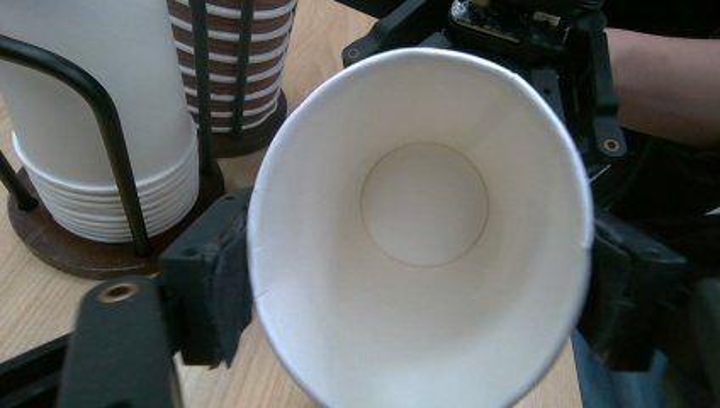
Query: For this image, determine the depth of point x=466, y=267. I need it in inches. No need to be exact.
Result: 5 inches
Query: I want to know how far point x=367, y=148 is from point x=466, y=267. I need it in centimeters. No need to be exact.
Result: 5 centimeters
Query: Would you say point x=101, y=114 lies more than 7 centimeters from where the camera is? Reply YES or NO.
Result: YES
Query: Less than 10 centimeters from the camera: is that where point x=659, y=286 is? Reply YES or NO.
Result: YES
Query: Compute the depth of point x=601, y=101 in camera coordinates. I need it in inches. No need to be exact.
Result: 5 inches
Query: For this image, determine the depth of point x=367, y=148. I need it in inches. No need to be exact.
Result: 4 inches
